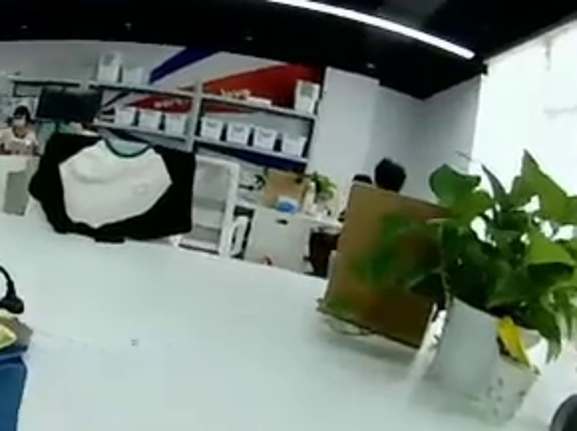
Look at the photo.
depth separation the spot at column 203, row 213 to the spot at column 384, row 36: 2.1 m
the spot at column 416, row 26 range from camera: 3.8 m
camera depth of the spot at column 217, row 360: 0.5 m
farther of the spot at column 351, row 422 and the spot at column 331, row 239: the spot at column 331, row 239
